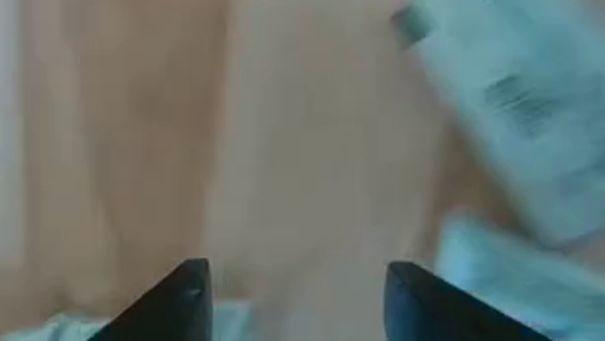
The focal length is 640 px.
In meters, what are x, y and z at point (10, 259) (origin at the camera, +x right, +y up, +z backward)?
(-0.060, -0.018, -0.126)

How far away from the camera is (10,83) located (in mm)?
117

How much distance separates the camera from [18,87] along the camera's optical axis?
11.7cm

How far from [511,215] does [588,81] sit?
0.029 meters

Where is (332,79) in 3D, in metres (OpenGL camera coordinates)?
(0.005, 0.017, -0.122)

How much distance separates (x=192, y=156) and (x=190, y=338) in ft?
0.165

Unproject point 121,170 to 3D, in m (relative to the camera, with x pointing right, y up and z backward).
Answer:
(-0.036, 0.000, -0.123)

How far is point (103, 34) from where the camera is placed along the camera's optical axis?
4.56 inches

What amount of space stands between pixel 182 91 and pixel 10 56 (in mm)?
33

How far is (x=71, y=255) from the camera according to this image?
0.416ft

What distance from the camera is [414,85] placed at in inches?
4.86

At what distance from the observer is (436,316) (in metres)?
0.086

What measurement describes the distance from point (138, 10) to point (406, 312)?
0.071 meters

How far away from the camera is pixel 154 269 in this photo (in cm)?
12.9

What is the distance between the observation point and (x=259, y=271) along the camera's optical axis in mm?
132

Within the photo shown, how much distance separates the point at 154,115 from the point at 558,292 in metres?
0.085

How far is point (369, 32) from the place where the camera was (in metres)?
0.120

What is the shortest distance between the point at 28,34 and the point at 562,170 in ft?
0.345
